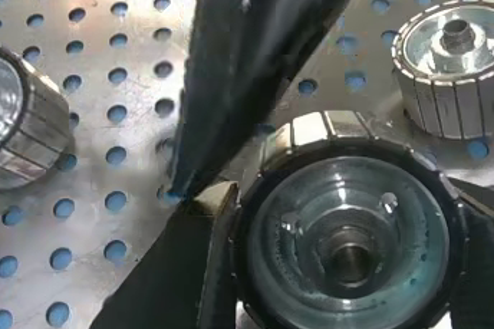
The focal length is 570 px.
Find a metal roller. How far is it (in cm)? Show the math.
Position in the image: (463, 56)
Edge pixels: (459, 1), (464, 138)
Span in the image = sqrt((464 - 459)^2 + (138 - 1)^2) = 137 px
Real span: about 3.8 cm
Depth = focal length * real span / span in the image = 570 * 3.8 / 137 = 15.8 cm
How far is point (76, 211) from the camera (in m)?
0.152
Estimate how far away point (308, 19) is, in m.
0.070
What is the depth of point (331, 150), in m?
0.091
